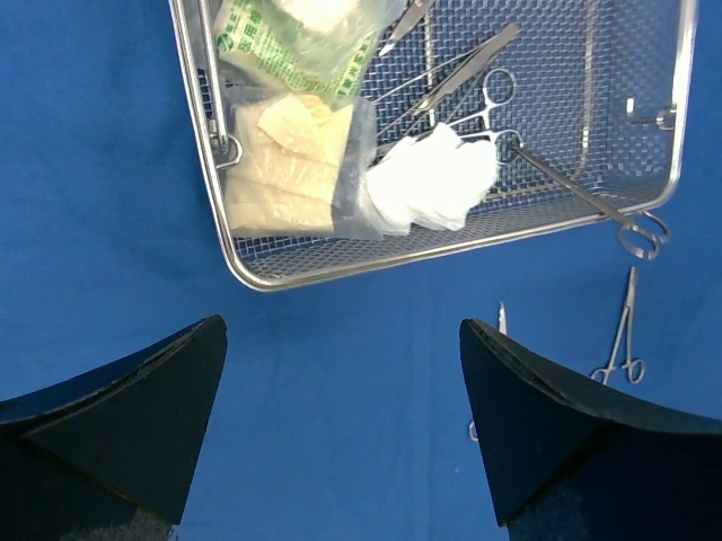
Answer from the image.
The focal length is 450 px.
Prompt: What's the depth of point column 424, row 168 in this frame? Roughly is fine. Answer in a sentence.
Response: The camera is 31 centimetres from point column 424, row 168.

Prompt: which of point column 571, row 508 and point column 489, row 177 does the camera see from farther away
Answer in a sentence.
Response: My answer is point column 489, row 177.

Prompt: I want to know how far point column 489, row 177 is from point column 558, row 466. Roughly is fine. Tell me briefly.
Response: About 28 centimetres apart.

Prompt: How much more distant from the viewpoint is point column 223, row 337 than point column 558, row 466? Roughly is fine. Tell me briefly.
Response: 7 centimetres behind.

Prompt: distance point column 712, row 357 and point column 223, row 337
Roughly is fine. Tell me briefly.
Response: Close to 64 centimetres.

